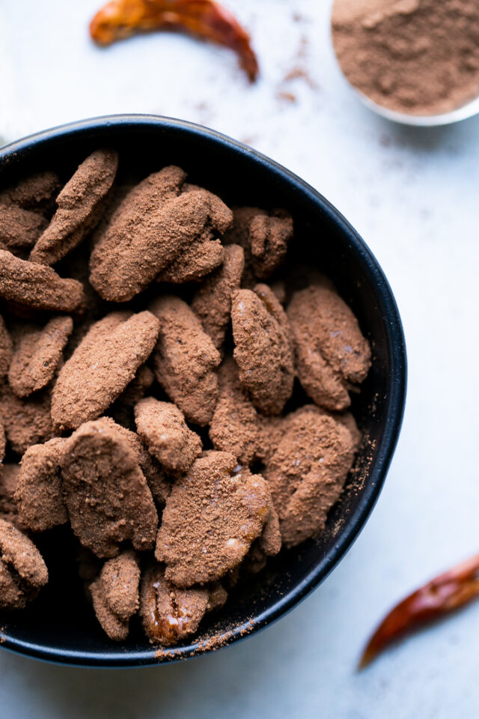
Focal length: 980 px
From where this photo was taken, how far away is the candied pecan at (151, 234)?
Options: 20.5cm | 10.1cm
20.5cm
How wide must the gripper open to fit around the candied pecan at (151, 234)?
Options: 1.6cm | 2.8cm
1.6cm
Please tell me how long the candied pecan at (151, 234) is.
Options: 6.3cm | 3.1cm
3.1cm
